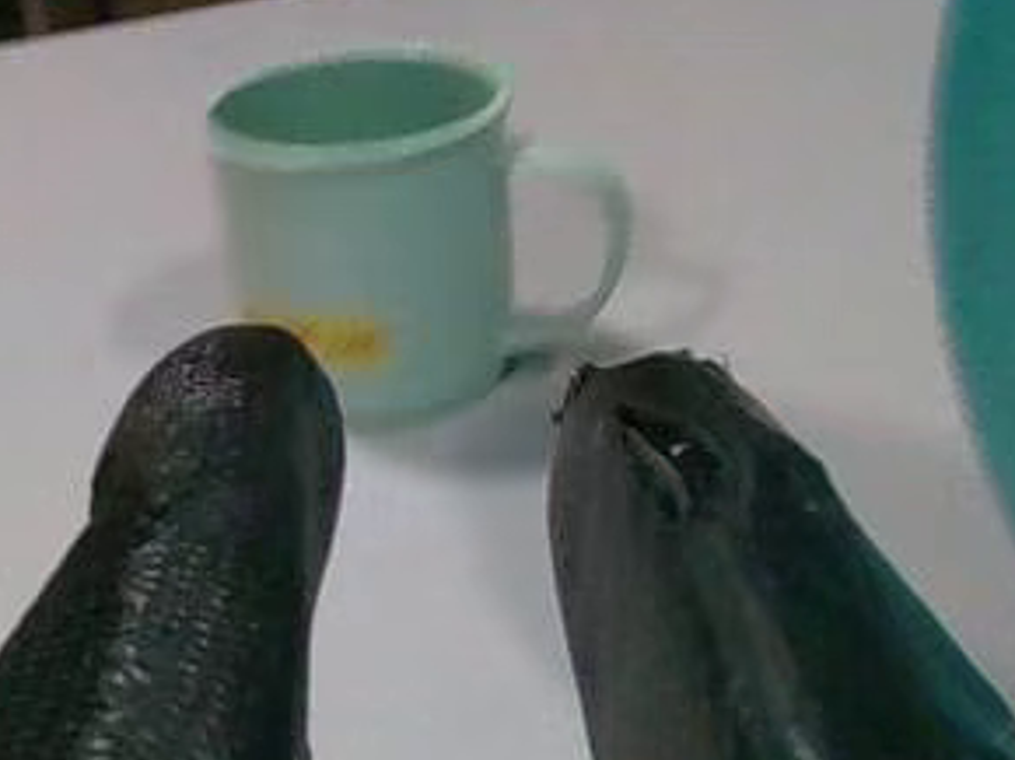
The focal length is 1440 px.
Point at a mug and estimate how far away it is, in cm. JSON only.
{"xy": [379, 236], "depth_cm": 35.6}
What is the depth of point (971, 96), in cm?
19.3
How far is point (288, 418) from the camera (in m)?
0.088
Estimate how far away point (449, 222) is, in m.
0.358
